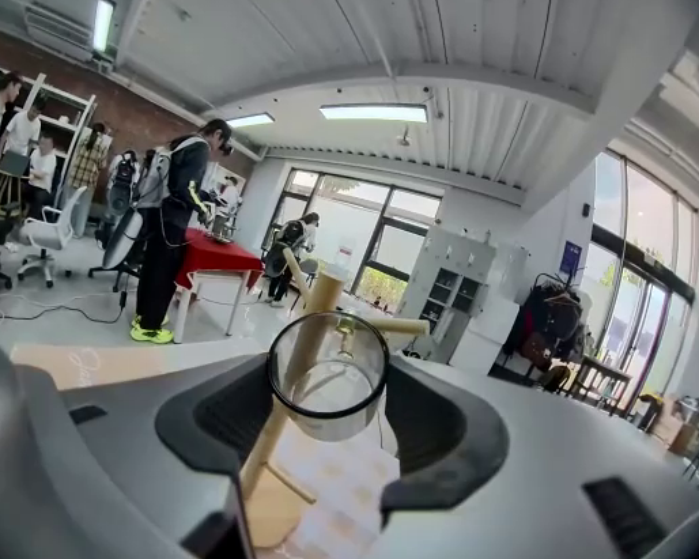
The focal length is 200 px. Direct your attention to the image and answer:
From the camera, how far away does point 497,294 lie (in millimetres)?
2230

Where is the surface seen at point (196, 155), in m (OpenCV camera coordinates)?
(-0.895, -0.716, 0.890)

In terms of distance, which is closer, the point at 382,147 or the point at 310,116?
the point at 310,116

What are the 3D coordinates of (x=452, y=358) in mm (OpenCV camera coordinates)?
(1263, 981, 2359)

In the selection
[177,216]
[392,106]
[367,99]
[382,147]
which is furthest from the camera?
[382,147]

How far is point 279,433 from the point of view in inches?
6.26

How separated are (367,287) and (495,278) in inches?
79.50

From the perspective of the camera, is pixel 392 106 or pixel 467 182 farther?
pixel 467 182

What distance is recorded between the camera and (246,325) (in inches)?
80.99

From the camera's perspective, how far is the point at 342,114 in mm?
1825

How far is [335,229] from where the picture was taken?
392.8 cm

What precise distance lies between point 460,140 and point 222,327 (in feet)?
11.132

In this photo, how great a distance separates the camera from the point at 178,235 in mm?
1023

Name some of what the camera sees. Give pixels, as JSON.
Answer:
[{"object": "clear glass cup", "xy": [327, 380]}]

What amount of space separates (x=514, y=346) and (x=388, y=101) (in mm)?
3276

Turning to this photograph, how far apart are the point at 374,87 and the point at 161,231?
93.66 inches

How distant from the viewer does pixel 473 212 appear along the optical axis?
2724 millimetres

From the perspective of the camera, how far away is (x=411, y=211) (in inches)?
131.99
